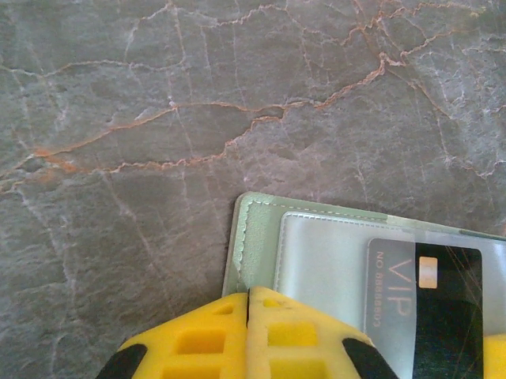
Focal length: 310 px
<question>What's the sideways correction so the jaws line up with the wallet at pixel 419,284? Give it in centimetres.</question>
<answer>Roughly 6 cm right for the wallet at pixel 419,284.</answer>
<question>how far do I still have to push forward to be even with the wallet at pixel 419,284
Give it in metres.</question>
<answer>Something like 0.02 m.</answer>
